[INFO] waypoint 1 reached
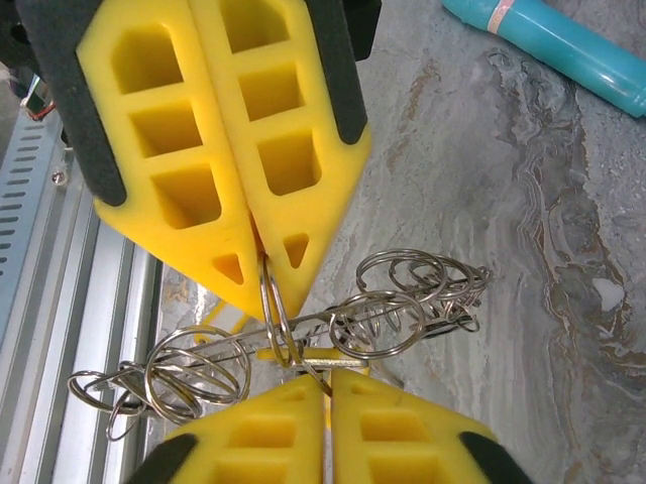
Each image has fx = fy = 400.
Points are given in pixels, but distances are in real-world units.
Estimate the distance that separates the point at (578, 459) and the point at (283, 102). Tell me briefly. Around 24.9 cm.
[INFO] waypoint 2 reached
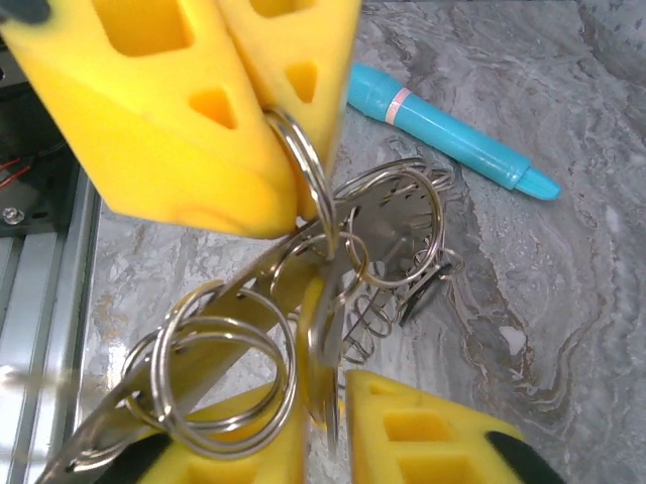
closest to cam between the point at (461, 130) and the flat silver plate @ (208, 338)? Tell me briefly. The flat silver plate @ (208, 338) is closer to the camera.
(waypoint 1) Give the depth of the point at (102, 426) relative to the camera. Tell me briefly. It's roughly 23.2 cm from the lens.
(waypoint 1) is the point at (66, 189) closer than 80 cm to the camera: Yes
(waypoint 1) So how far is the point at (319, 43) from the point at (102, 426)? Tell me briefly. About 25.4 cm.
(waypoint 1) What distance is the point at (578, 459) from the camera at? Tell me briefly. It's roughly 21.3 cm from the lens.
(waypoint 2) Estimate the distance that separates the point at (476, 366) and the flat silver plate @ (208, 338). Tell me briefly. 23.8 cm or so.
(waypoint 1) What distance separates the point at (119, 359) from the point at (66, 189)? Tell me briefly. Best guess: 14.5 cm.
